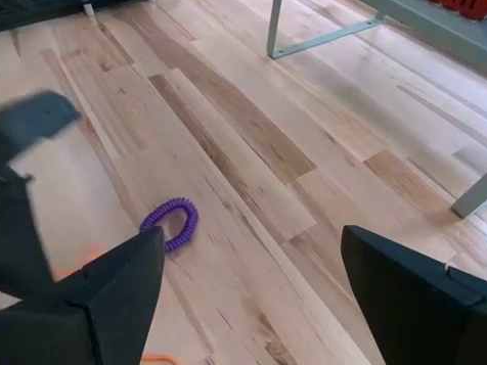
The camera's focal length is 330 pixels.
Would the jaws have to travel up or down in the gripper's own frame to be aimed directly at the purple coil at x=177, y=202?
down

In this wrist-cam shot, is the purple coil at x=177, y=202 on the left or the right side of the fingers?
left

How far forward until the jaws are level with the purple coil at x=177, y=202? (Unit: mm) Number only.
175

